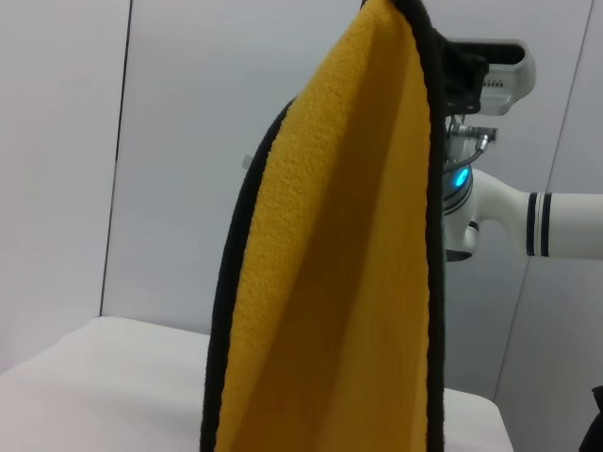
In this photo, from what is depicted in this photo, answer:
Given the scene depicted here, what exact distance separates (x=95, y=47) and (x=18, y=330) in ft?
1.13

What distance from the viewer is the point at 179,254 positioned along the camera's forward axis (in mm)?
817

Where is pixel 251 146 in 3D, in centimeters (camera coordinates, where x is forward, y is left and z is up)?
(77.4, 5.9, 11.1)

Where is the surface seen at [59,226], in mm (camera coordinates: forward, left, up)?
(704, 286, 3)

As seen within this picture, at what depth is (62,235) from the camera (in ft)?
2.34

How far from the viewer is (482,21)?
786 millimetres

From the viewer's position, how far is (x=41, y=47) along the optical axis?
1.987ft

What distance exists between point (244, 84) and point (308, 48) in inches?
3.72

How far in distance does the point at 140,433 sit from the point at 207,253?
289 mm

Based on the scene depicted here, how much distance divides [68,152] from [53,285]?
0.552 feet

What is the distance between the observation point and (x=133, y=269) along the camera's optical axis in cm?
82.5

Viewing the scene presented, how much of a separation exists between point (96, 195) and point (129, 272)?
0.13 metres

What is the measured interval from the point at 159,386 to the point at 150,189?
0.27 meters

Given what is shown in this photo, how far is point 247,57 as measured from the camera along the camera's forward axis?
745 millimetres

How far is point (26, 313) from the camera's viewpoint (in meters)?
0.68

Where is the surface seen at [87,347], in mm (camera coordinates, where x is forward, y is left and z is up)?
(758, 272, -155)

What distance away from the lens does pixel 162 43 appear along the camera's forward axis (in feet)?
2.45

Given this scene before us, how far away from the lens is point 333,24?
28.83 inches
